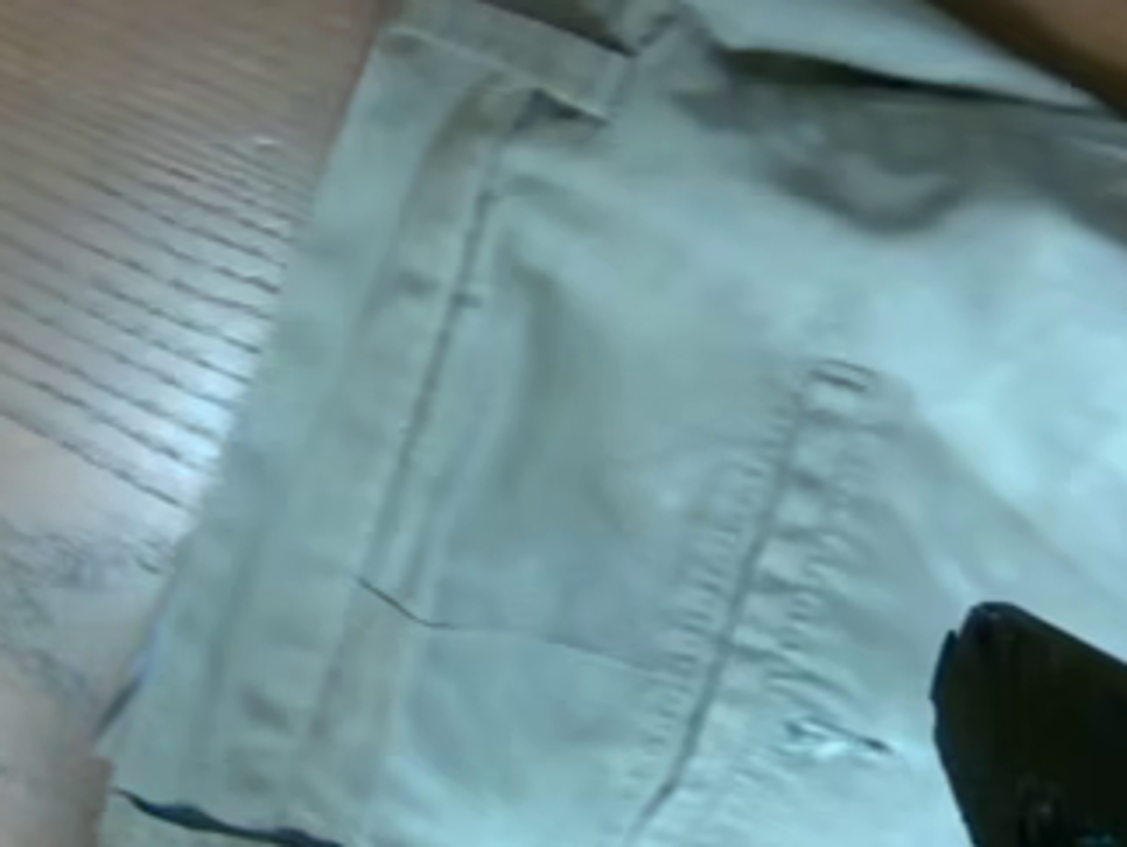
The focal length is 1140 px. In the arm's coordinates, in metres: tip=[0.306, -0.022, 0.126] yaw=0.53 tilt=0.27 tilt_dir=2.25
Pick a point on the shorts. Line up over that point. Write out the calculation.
Shorts: at (855, 407)
Going straight down, the gripper lands at: (431, 308)
Error right in the picture ≈ 0.083 m
Error up in the picture ≈ -0.016 m
Picture right, in the arm's axes = (cos(yaw), sin(yaw)) = (cos(0.53), sin(0.53)) = (0.863, 0.506)
Picture up, in the arm's axes = (-sin(yaw), cos(yaw)) = (-0.506, 0.863)
Move = error right * picture right + error up * picture up = 0.083 * (0.863, 0.506) + (-0.016) * (-0.506, 0.863) = (0.080, 0.028) m
New position = tip + move = (0.306, -0.022) + (0.080, 0.028) = (0.386, 0.006) m
Distance to move = sqrt(0.080^2 + 0.028^2) = 0.085 m
Lined up before the move (within 0.02 m)? 0.085 >= 0.02, so no
